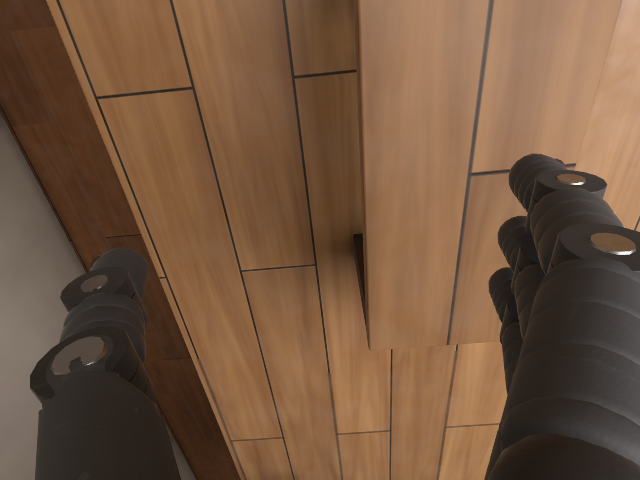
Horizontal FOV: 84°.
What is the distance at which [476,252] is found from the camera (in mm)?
250

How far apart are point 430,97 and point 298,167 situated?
0.600ft

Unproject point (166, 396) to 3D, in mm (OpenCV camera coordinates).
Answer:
(-758, 773, 1770)

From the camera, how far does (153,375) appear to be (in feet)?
5.54

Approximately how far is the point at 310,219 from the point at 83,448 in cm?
33.3

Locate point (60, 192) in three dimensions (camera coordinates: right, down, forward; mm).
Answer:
(-875, -160, 1208)

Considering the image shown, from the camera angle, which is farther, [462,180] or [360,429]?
[360,429]

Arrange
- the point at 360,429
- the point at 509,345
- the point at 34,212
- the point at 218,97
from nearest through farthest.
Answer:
the point at 509,345 → the point at 218,97 → the point at 360,429 → the point at 34,212

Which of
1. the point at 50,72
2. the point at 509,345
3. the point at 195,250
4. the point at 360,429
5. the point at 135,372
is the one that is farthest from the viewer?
the point at 50,72

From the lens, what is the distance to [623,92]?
1.071 feet

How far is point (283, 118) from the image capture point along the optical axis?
336 millimetres

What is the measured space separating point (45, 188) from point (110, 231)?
0.24 m

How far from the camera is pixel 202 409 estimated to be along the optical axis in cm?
182.6

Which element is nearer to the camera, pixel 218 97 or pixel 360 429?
pixel 218 97

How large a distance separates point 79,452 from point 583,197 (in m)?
0.12

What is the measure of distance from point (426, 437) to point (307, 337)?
30.9cm

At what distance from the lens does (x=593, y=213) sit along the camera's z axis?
8.0cm

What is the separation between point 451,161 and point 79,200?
4.445 ft

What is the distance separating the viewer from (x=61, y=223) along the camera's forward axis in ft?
4.16

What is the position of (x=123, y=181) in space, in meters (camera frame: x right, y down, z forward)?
(-0.201, -0.060, 0.366)

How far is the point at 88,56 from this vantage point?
1.009 ft

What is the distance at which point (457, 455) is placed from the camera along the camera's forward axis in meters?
0.64

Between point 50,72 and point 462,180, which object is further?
point 50,72
